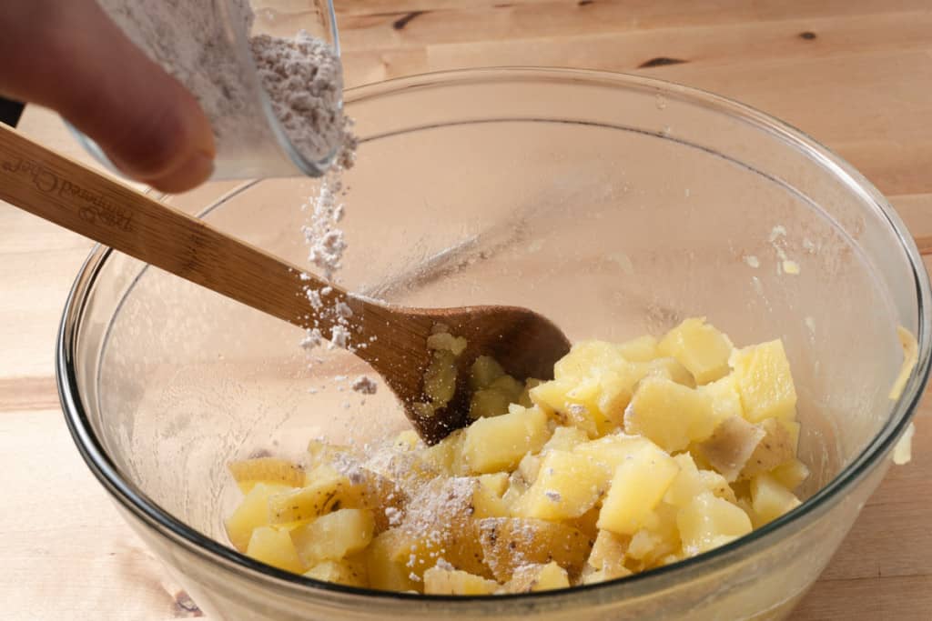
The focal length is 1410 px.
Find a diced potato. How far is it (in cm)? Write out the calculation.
Position in the image: (531, 545)
Opposite edges: (479, 542), (590, 547)
Apparent size = sqrt((590 - 479)**2 + (547 - 542)**2) = 111 px
Real size ~ 3.4 cm
Depth = focal length * real size / apparent size = 1410 * 3.4 / 111 = 43.2 cm
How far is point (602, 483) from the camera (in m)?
0.44
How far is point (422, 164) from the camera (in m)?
0.52
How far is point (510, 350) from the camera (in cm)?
52.0
